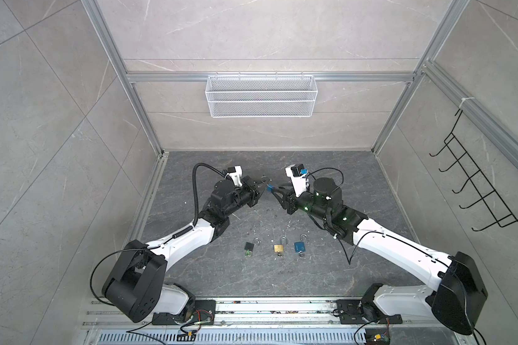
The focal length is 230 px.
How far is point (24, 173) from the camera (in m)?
0.546
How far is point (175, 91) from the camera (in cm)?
100.0
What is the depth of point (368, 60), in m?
0.904
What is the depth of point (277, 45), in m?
0.853
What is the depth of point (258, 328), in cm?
72.4
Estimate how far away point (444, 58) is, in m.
0.841
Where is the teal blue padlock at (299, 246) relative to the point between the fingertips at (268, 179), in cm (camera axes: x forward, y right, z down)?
9.3, 12.7, 26.4
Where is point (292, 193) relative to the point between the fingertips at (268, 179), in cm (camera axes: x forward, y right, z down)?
-10.9, 6.7, 3.8
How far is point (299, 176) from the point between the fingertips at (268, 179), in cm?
16.8
